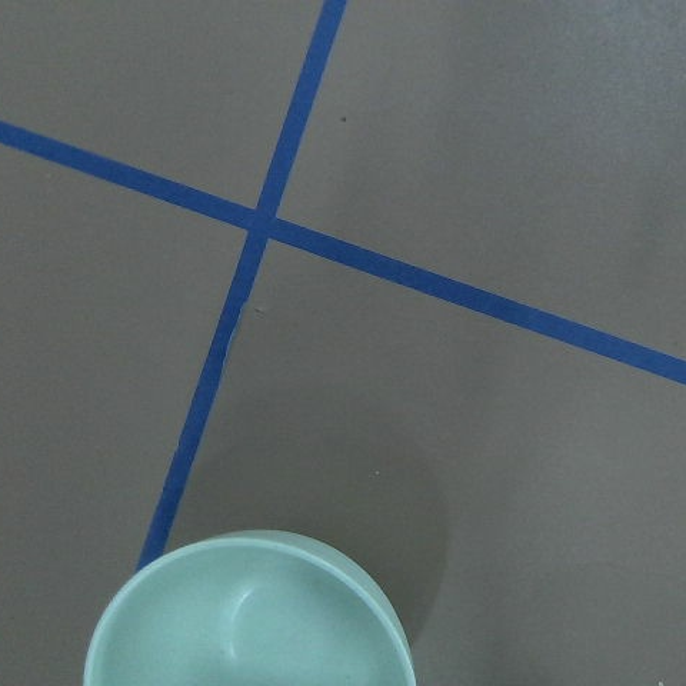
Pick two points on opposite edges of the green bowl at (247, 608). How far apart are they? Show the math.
True size ≈ 11.0 cm
Opposite edges: (107, 608), (392, 608)
Size in pixels = 392 - 107 = 285 px
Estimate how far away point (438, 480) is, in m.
0.301
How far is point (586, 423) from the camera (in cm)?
29.4
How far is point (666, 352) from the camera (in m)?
0.290
